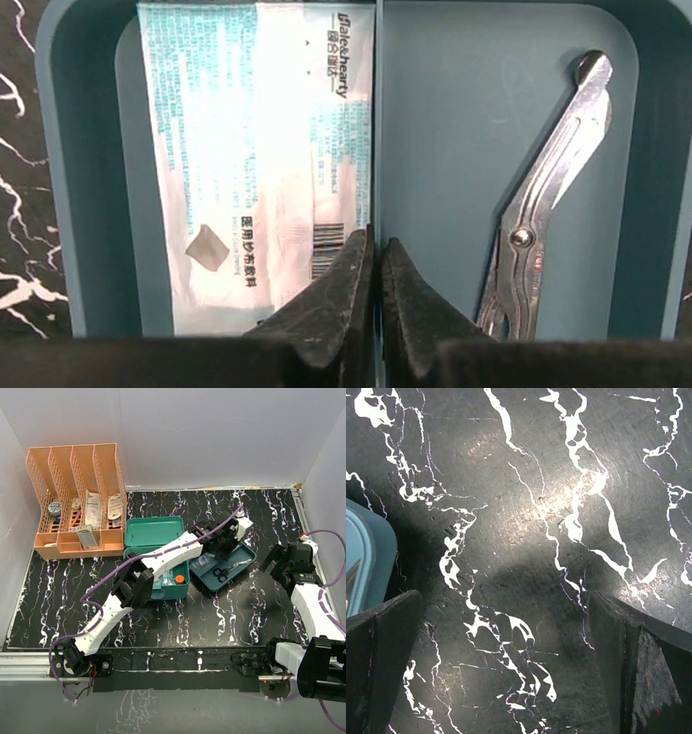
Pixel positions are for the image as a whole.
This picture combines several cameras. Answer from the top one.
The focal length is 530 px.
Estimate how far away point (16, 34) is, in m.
0.174
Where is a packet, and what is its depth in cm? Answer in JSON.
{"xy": [252, 159], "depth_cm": 13.9}
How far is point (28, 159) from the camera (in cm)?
18.0
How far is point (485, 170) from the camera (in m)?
0.154
